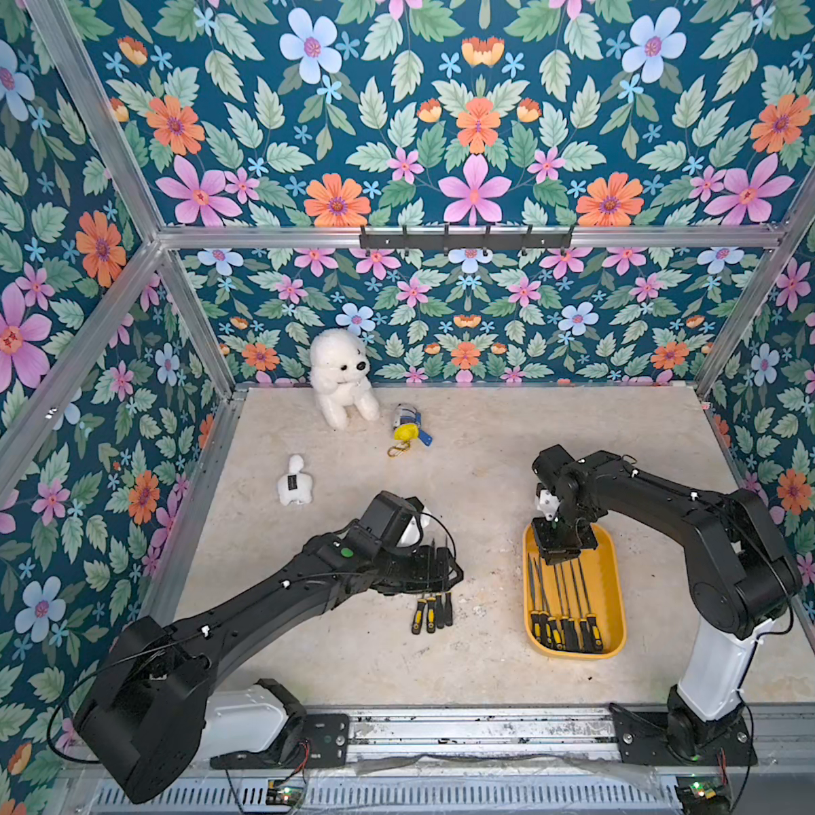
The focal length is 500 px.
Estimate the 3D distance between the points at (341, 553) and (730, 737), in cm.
65.6
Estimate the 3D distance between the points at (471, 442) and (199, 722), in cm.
77.9
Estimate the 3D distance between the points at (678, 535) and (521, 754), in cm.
43.4
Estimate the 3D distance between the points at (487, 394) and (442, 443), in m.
0.194
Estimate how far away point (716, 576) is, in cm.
50.1
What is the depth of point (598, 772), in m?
0.722
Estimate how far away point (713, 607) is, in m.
0.524
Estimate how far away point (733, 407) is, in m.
1.159
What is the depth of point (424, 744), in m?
0.765
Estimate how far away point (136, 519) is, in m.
0.930
